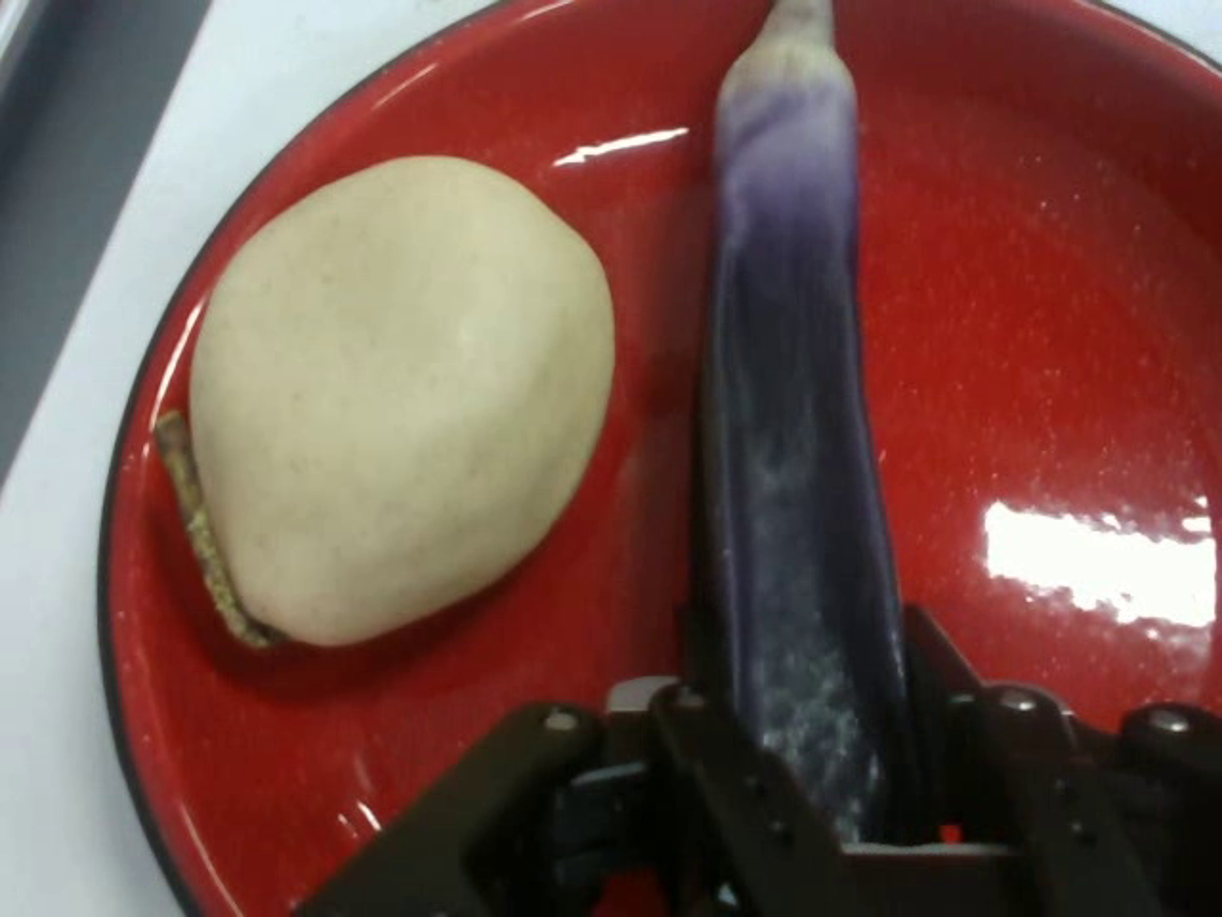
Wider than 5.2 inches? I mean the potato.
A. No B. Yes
A
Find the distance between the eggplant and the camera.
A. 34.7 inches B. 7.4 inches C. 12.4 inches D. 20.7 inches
B
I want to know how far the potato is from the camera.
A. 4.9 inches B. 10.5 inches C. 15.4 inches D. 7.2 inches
D
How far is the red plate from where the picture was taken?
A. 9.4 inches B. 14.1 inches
A
